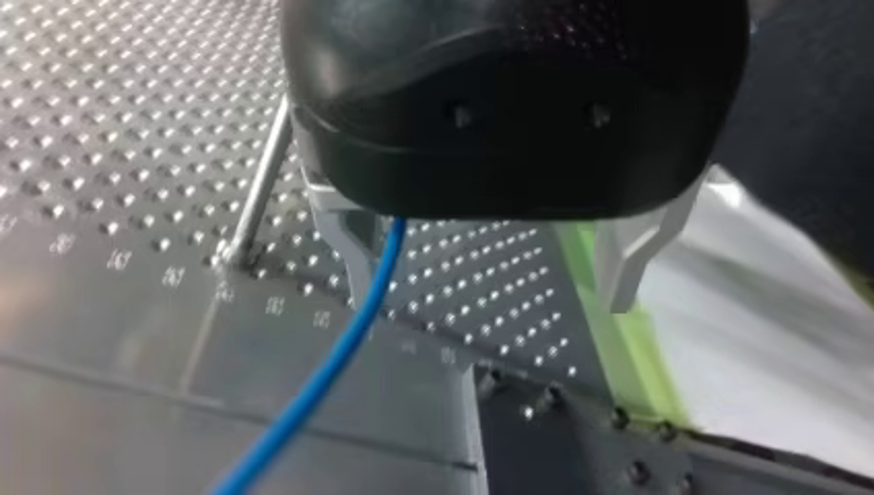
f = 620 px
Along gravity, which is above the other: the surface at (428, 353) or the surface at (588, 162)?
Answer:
surface at (588, 162)
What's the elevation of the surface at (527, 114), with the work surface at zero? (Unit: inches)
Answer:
6.2
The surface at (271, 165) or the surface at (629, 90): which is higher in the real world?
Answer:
surface at (629, 90)
